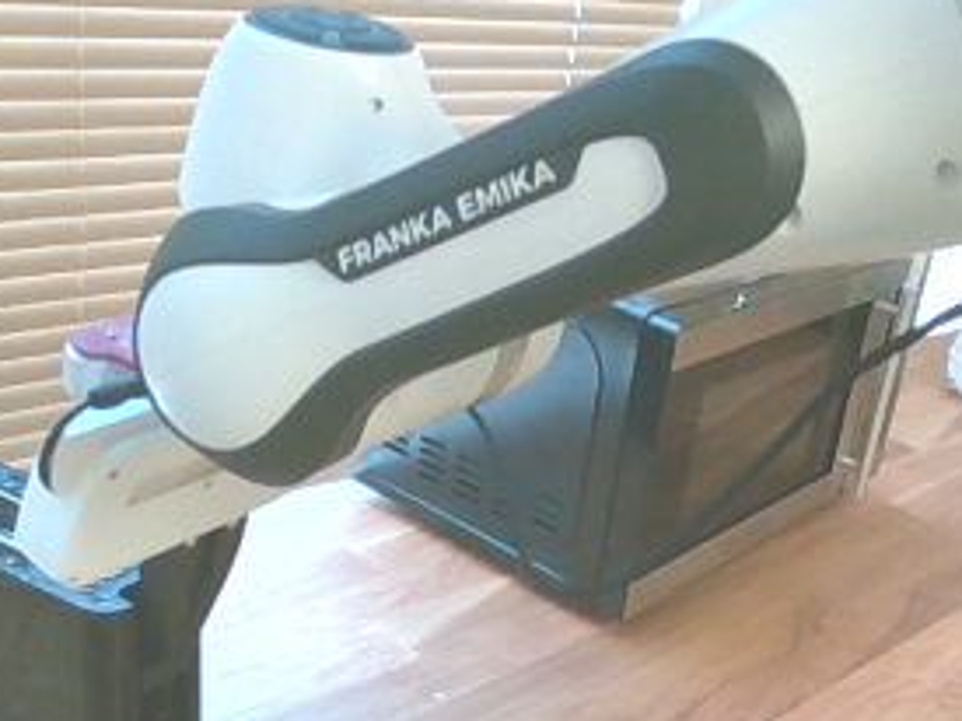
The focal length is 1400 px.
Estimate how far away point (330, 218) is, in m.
0.446
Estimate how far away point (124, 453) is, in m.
0.592
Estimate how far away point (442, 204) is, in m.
0.424
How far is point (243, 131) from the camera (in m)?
0.550
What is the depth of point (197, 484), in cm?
64.8
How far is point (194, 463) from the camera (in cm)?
64.0
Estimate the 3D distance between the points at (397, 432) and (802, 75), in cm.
20.9
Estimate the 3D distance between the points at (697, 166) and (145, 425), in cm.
31.6
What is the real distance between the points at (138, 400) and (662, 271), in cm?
28.9
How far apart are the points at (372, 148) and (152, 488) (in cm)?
18.9
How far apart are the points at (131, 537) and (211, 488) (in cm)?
4.6
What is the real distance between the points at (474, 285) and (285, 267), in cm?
7.0
